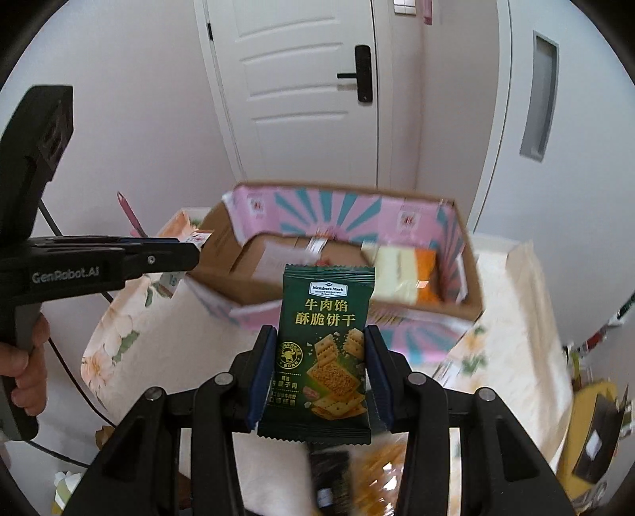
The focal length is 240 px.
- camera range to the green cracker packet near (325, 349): 4 in
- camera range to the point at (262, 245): 15 in
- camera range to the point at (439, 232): 12 in
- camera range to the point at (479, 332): 10 in
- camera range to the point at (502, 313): 10 in
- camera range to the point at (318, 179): 48 in
